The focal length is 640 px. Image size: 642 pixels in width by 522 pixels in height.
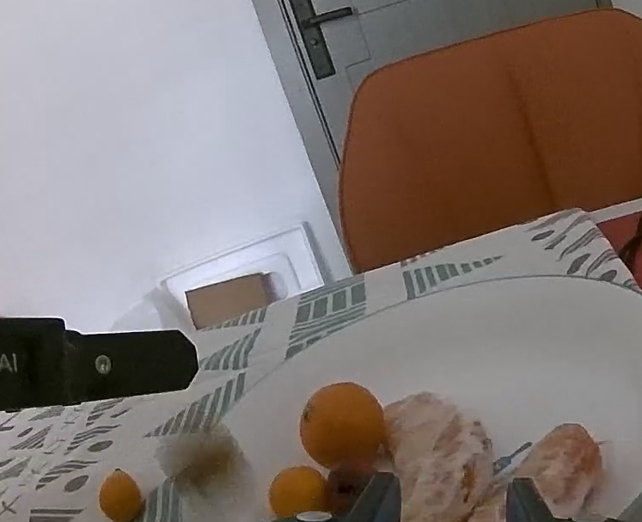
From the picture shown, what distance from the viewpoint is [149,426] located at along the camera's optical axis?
0.411 meters

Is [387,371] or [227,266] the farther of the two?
[227,266]

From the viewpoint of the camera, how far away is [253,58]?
166.2 cm

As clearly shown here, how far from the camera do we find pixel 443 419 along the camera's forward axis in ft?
0.804

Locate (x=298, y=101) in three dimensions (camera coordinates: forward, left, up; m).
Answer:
(1.668, 0.068, 0.419)

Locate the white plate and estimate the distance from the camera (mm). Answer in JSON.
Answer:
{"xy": [568, 334], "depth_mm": 264}

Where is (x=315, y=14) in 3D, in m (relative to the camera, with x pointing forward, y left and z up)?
(1.601, 0.034, 0.644)

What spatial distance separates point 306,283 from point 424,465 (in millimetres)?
1573

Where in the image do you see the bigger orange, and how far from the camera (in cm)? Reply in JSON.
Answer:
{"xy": [343, 423], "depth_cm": 25.8}

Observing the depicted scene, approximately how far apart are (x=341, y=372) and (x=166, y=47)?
156.9 cm

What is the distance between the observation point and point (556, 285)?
0.286 m

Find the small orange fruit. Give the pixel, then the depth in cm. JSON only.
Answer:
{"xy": [298, 490], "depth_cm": 23.9}

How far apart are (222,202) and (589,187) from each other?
1.232 metres

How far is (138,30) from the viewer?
1.668 metres

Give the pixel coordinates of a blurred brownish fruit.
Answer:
(198, 456)

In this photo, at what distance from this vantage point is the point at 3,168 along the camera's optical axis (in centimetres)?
182.7

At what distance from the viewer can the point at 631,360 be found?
8.82 inches

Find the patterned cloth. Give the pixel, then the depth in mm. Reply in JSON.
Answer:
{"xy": [87, 446], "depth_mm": 414}

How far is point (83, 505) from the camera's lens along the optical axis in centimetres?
34.5

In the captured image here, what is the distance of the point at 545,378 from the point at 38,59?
1860 mm

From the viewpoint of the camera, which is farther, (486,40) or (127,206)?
(127,206)

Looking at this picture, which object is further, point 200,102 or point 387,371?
point 200,102
